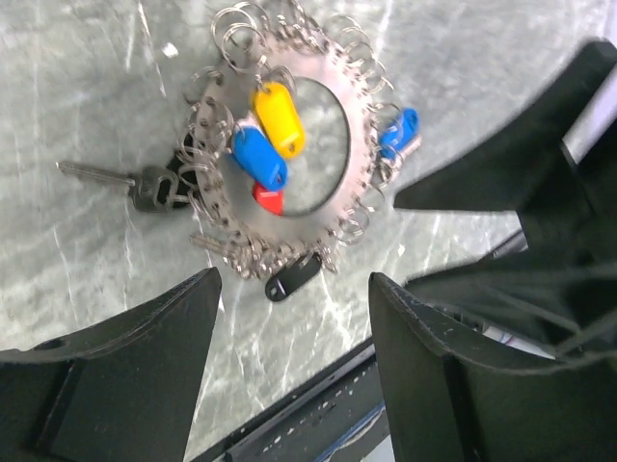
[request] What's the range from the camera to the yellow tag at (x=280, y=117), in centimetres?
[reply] 21.7 cm
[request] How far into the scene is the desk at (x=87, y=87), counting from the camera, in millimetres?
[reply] 164 mm
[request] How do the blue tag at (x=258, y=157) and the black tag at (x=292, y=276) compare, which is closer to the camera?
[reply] the blue tag
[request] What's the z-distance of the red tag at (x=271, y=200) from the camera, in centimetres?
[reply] 23.7 cm
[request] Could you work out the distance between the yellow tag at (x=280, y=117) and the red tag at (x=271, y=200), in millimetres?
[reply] 51 mm
